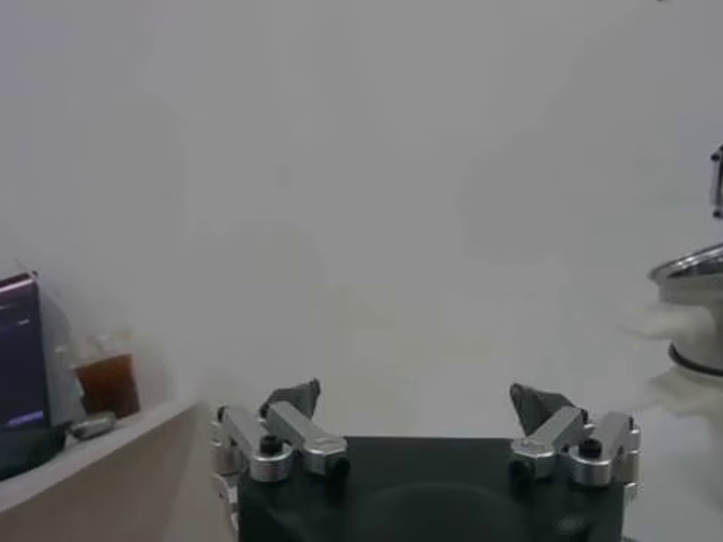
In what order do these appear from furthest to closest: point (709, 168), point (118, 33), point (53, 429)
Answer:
point (118, 33) → point (709, 168) → point (53, 429)

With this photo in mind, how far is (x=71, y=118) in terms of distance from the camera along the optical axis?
0.806 meters

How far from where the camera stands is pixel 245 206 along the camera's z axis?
0.769m

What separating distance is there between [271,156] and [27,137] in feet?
1.332

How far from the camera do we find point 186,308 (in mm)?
787

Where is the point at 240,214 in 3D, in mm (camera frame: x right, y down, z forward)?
(-186, -88, 770)

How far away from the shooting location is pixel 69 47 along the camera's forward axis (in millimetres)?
801

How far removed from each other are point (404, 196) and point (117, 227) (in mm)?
461

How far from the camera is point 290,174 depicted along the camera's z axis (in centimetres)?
75.6

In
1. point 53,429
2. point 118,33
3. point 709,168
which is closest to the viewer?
point 53,429

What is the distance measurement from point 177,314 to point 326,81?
1.413 ft

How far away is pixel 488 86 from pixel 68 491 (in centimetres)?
92.4

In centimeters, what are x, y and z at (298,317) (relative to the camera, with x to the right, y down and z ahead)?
(-9.6, 7.2, 75.9)

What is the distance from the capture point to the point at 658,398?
0.380 meters

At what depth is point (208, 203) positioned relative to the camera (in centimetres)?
77.7

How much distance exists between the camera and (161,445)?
0.799m

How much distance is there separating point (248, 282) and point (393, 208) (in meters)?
0.254

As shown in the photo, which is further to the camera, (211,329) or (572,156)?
(211,329)

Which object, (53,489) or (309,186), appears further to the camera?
(53,489)

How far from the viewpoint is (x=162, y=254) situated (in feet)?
2.593

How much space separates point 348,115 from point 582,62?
0.356 metres

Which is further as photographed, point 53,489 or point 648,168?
point 53,489

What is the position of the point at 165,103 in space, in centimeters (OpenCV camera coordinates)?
(-30.6, -26.2, 78.2)
